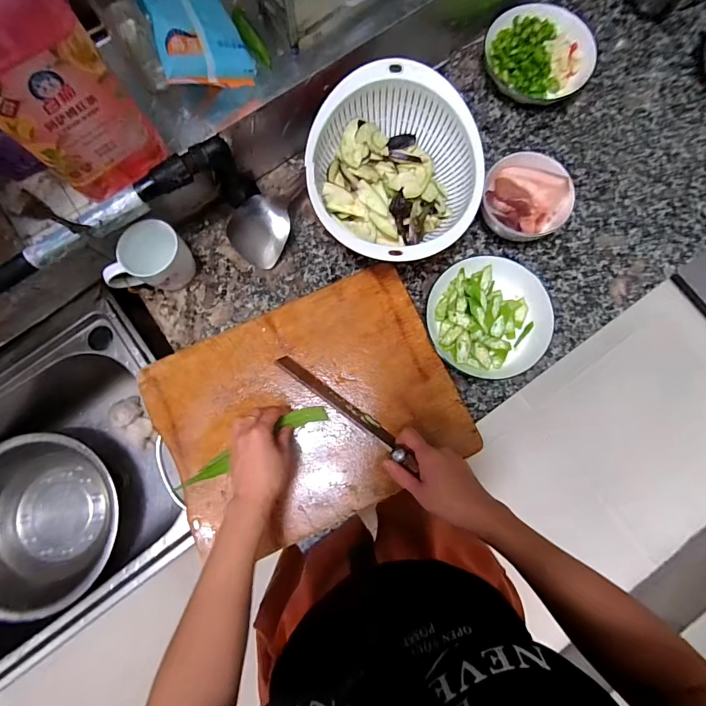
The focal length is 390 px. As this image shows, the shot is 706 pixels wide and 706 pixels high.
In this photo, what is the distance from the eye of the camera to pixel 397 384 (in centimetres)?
54.6

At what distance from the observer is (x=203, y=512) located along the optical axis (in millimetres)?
515

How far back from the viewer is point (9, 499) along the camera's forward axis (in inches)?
27.31

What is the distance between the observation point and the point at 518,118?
24.33 inches

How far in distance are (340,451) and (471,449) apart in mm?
175

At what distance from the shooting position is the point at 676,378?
1.310 metres

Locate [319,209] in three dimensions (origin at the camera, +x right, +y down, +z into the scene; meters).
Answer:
(-0.042, -0.182, 0.495)

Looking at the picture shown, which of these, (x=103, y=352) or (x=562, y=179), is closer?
(x=562, y=179)

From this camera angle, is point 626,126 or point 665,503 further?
point 665,503

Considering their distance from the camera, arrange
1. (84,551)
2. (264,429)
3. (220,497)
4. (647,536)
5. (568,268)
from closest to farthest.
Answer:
(264,429) < (220,497) < (568,268) < (84,551) < (647,536)

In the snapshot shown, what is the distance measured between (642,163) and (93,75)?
0.729 meters

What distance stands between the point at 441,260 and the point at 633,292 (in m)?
0.281

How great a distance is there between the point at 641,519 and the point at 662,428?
30.9cm

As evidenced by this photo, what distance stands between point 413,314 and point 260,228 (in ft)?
0.850

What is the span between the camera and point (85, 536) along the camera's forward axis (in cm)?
69.1

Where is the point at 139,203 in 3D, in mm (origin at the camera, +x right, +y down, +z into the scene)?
(-257, -180, 471)

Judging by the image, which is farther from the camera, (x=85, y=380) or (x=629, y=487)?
(x=629, y=487)

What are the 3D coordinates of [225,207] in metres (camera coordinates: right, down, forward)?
(-0.196, -0.224, 0.603)

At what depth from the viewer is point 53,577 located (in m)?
0.651

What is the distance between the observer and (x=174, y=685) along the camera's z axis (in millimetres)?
318

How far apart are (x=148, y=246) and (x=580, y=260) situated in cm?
61.0

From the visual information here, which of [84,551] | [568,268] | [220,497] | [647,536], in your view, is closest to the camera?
[220,497]

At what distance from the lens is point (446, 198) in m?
0.565
